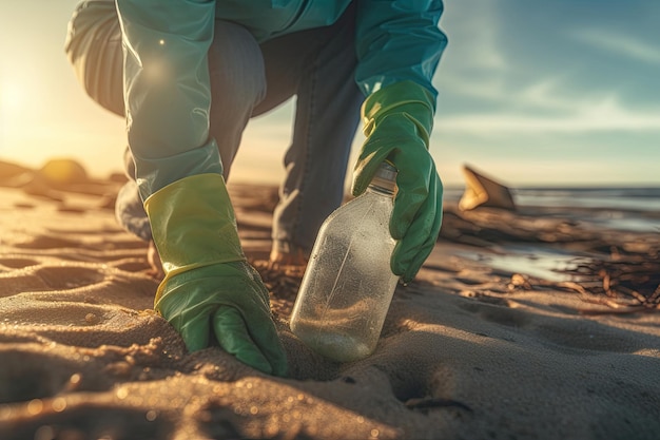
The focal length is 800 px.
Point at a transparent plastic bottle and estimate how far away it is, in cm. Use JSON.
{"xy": [349, 276], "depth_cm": 93.6}
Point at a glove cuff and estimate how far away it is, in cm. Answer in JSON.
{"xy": [194, 224], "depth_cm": 94.8}
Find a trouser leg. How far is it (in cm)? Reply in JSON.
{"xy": [314, 126], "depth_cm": 137.9}
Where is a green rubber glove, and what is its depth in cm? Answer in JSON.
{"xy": [413, 166], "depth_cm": 94.2}
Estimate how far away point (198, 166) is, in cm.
98.8
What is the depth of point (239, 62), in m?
1.129
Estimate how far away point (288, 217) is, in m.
1.405
